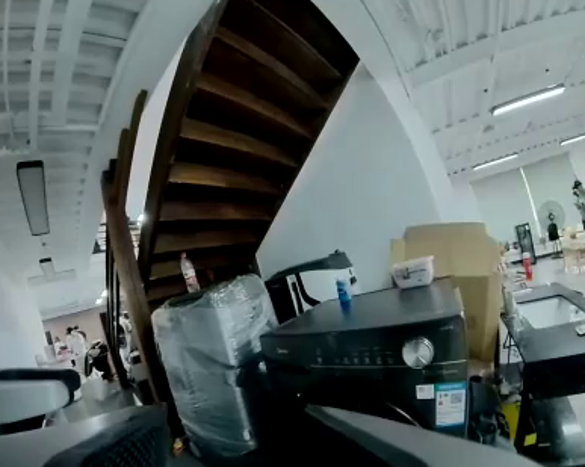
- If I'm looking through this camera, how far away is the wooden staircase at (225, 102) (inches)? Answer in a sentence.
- From where the picture was taken, the wooden staircase at (225, 102) is about 51.9 in away.
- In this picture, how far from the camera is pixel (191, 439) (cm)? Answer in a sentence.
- The z-distance from the camera to pixel (191, 439) is 90.9 cm.
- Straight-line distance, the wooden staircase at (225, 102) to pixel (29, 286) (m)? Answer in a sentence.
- The direct distance between the wooden staircase at (225, 102) and pixel (29, 286) works out to 5.072 m.
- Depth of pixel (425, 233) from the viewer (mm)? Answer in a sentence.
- Looking through the camera, pixel (425, 233) is about 1462 mm away.
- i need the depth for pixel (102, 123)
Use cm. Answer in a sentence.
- From the lens, pixel (102, 123) is about 122.9 cm away.
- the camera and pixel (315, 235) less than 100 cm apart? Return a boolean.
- false
